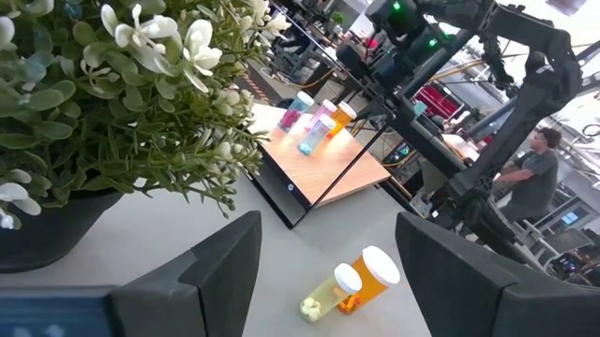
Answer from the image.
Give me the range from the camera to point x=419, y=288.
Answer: about 8.9 centimeters
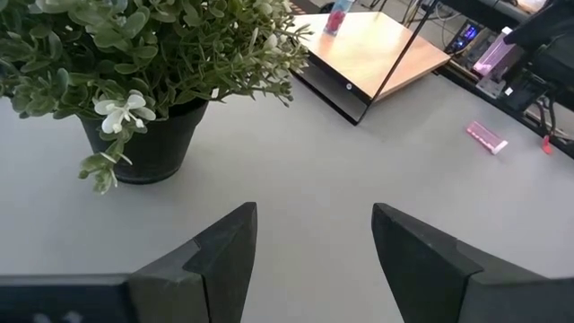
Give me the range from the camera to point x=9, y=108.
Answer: about 24.3 centimeters
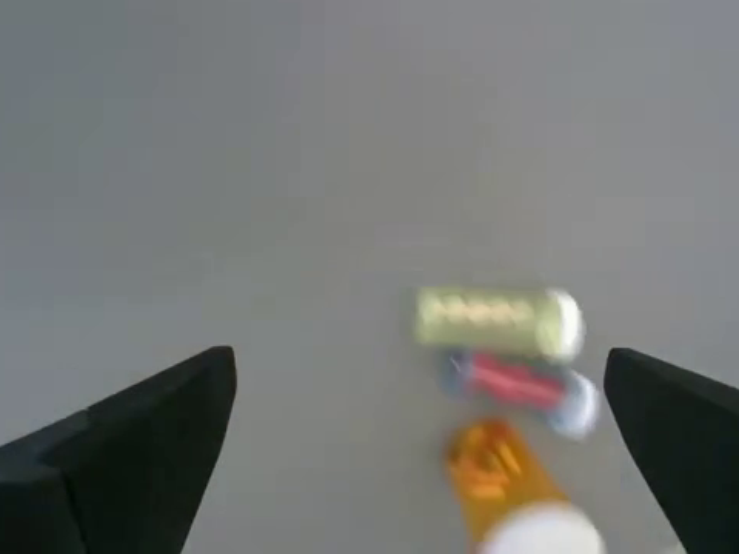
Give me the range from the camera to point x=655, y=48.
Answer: about 21.9 centimeters
